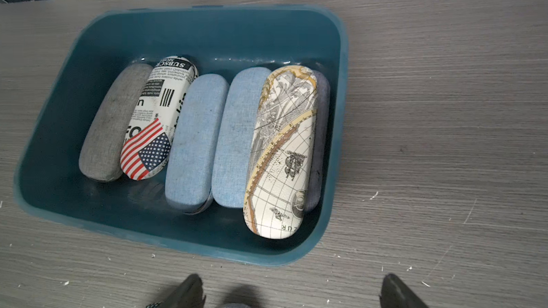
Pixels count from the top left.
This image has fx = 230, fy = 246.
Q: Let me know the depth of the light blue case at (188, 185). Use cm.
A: 24.9
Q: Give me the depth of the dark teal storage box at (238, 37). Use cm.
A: 29.3
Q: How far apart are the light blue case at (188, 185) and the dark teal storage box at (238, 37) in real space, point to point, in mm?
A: 181
